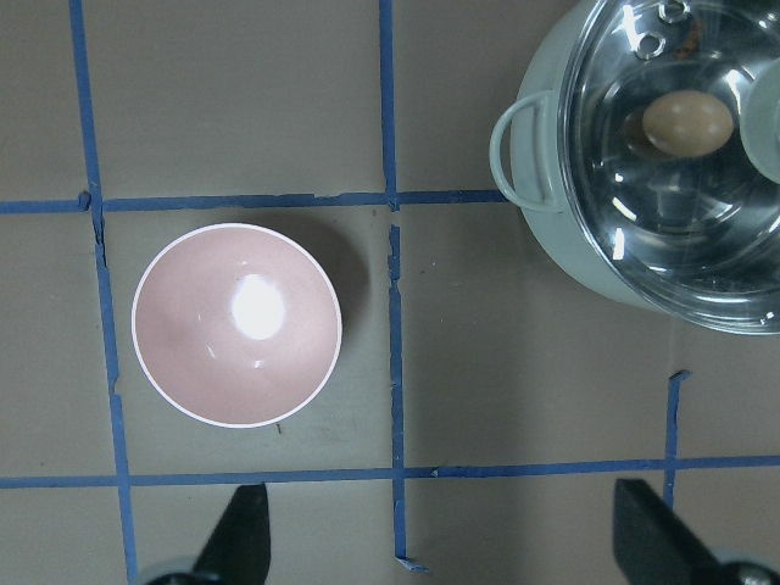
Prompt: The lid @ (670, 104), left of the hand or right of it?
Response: right

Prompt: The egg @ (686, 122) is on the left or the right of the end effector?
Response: right

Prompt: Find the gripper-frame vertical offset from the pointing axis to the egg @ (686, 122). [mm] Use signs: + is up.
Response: 133

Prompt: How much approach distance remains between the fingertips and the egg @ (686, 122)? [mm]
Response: 152

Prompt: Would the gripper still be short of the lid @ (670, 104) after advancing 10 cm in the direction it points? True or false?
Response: True

